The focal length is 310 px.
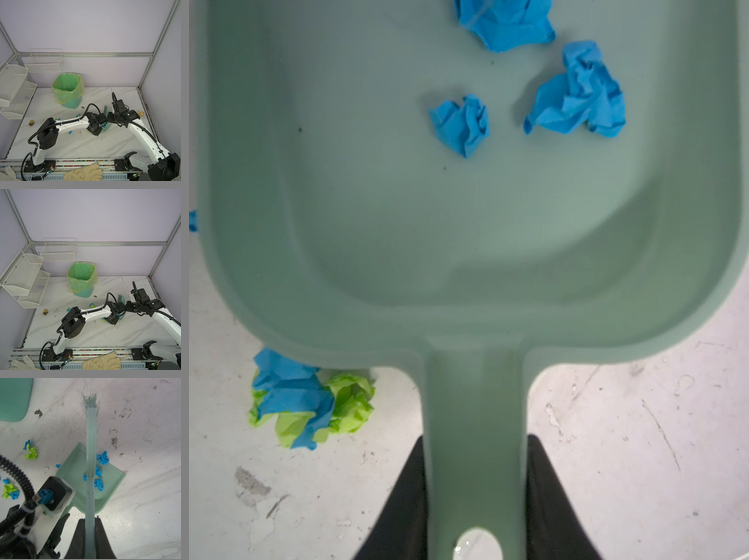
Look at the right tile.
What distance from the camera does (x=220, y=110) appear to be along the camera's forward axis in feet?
0.28

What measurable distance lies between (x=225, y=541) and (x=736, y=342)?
10.25 inches

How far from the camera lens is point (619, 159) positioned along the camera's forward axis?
10.1cm

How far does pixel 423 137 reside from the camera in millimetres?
103

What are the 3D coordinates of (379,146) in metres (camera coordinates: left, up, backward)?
(0.029, 0.041, -0.104)

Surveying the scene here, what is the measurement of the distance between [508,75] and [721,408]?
0.516 ft

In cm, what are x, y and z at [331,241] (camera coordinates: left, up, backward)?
(4.6, 1.2, -10.8)

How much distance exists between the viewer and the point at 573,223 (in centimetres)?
10.4

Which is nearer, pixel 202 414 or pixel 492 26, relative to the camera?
pixel 492 26

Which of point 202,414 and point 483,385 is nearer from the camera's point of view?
point 483,385

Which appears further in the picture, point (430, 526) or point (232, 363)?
point (232, 363)

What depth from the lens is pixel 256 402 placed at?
0.414 feet

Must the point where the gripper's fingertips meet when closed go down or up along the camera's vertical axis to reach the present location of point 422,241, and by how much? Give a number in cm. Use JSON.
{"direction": "up", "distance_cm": 6.2}

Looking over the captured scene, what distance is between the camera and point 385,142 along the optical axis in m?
0.10

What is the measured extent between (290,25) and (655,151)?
12.1 centimetres

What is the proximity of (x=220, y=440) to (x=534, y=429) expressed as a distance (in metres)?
0.14

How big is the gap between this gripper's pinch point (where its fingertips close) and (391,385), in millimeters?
58

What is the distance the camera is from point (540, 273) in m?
0.11

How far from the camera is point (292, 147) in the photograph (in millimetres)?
104

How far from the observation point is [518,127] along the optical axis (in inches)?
3.99

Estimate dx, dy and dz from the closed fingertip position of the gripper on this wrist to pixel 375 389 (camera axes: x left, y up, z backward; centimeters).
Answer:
(4.3, 0.5, -4.5)

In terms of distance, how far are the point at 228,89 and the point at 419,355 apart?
8.5 cm

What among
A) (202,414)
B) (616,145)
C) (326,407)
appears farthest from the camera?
(202,414)

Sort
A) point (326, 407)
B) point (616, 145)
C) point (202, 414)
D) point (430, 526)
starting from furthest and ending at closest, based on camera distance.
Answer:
1. point (202, 414)
2. point (326, 407)
3. point (616, 145)
4. point (430, 526)

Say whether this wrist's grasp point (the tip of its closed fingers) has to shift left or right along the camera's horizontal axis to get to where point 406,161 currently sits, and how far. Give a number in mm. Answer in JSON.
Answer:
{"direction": "left", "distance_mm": 23}

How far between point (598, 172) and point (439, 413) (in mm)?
84

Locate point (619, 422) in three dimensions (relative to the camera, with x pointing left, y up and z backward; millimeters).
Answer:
(-68, -60, -142)
